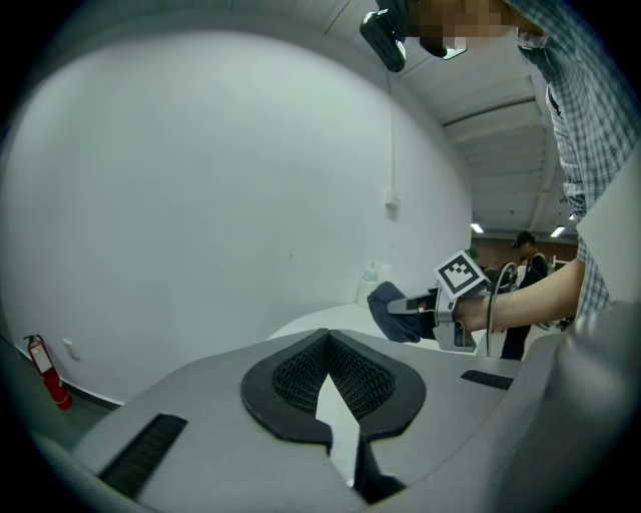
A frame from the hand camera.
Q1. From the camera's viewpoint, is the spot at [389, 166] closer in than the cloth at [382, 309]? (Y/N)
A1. N

